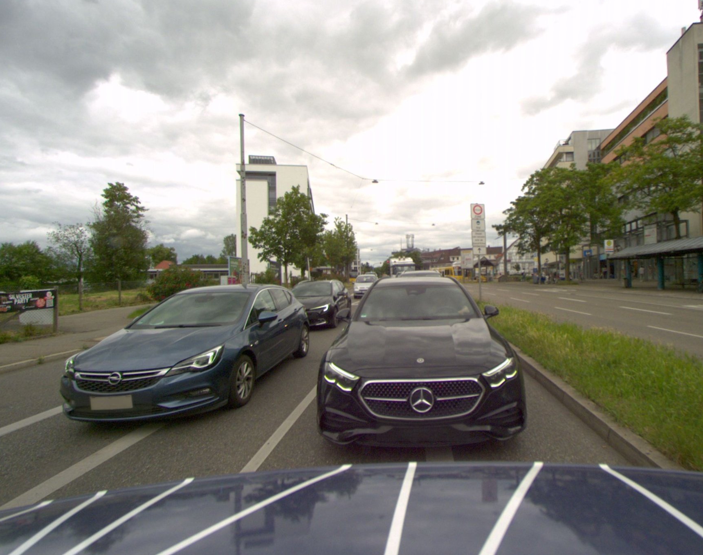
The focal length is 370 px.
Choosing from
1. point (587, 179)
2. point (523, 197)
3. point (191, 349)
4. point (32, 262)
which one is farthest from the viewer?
point (32, 262)

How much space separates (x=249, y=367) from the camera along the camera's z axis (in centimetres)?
502

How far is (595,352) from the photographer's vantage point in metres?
5.26

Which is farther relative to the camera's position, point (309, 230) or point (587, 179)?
point (587, 179)

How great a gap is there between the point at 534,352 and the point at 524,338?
90 cm

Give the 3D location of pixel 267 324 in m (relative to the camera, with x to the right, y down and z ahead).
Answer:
(-1.10, 0.65, 5.46)

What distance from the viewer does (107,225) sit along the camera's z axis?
172ft

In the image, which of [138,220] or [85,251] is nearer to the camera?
[85,251]

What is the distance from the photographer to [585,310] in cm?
1444

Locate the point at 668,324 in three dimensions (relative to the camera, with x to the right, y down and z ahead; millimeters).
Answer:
(10105, 1501, 10289)

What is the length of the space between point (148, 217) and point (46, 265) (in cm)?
1677

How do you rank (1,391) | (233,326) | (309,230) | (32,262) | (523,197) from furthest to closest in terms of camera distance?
(32,262) > (523,197) > (309,230) > (1,391) > (233,326)

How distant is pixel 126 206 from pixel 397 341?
63.3 metres

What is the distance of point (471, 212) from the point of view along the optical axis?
13730 mm

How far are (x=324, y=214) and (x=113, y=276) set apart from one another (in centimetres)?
3567

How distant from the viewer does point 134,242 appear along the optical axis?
176 feet

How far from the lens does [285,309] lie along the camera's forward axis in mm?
7039

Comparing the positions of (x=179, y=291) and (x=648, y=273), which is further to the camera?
(x=648, y=273)

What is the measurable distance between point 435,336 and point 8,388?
729 centimetres

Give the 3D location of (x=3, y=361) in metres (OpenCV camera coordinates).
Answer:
(-6.96, 1.72, 9.00)

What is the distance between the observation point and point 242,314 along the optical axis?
6.05 m

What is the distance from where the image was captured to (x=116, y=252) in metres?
53.2

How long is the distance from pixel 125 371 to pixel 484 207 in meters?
12.6
